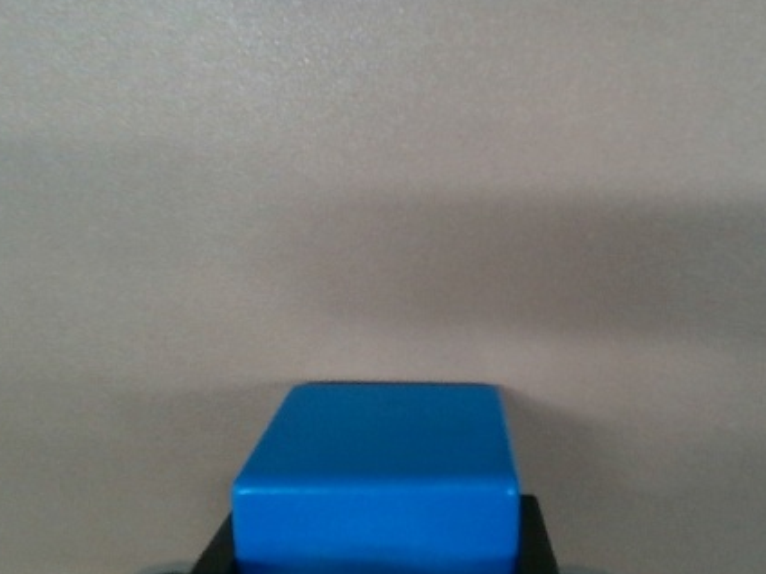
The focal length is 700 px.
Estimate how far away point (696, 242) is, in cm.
15.4
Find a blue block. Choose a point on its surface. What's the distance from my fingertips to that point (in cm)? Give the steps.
Where the fingertips would meet: at (393, 533), depth ≈ 16.4 cm
Blue block: at (376, 491), depth ≈ 12.3 cm
Ahead = object depth - fingertip depth = 12.3 - 16.4 = -4.1 cm
Right of the fingertips ≈ 0.0 cm
Down from the fingertips ≈ -2.2 cm
Straight-line distance = √(ahead² + right² + down²) = √((-4.1)² + 0.0² + (-2.2)²) = 4.7 cm
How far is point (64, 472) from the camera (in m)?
0.173
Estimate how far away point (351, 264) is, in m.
0.159
